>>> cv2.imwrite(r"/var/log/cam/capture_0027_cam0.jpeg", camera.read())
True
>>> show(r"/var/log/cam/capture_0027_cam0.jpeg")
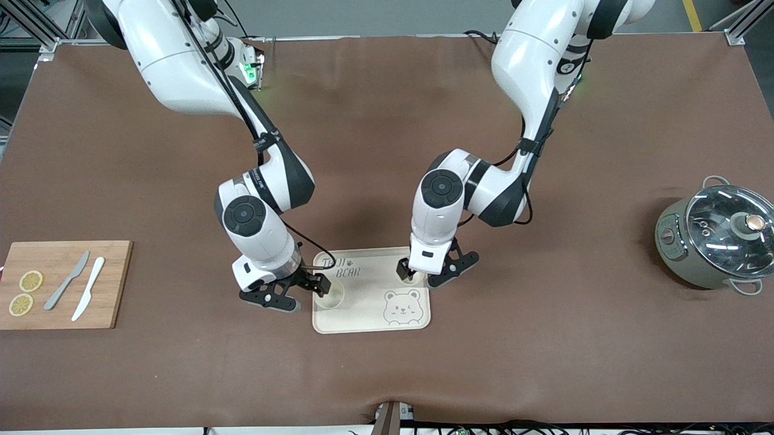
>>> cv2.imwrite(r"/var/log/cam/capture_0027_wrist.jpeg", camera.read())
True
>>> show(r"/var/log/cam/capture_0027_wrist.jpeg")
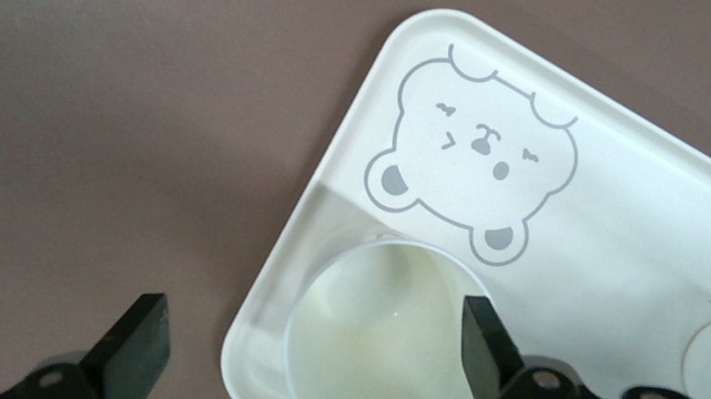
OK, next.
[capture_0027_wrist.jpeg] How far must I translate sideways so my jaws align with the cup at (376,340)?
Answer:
Right by 2.5 centimetres.
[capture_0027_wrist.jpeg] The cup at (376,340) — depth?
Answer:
23.8 centimetres.
